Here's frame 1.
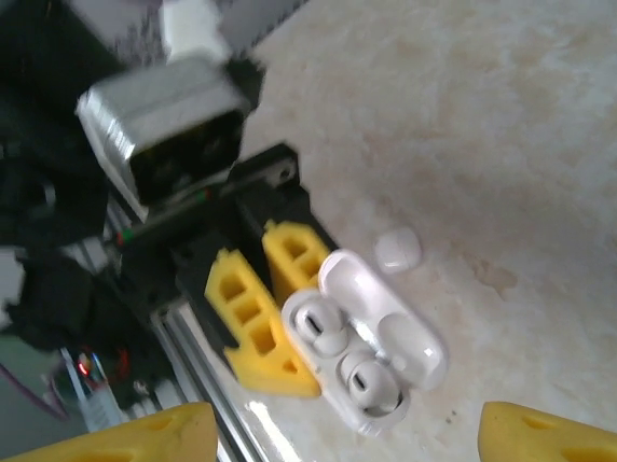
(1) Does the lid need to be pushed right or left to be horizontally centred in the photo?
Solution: left
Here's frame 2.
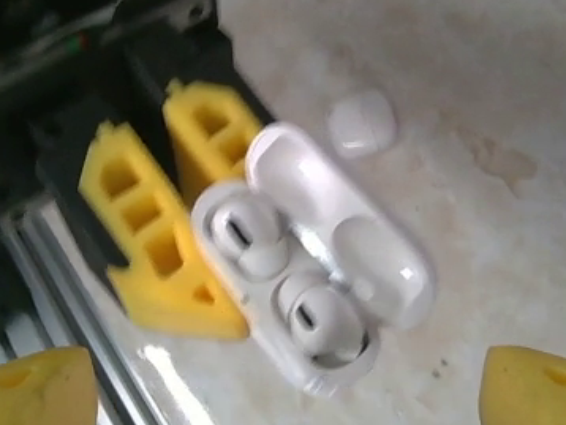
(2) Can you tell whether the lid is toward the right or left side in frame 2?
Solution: right
